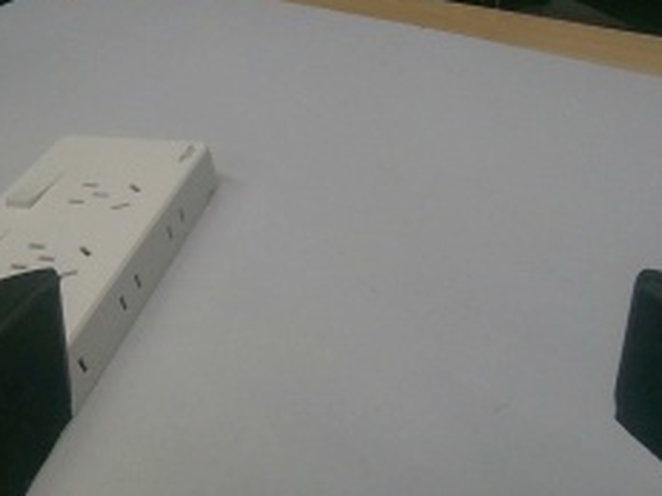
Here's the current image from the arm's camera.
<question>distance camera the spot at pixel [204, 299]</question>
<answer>0.256 m</answer>
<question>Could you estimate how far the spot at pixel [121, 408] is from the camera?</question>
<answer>0.215 m</answer>
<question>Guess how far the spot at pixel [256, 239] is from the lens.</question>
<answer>0.285 m</answer>
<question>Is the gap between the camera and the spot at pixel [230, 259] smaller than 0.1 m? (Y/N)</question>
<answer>N</answer>
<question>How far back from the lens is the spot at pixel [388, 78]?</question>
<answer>0.396 m</answer>
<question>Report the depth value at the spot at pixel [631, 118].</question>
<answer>0.339 m</answer>
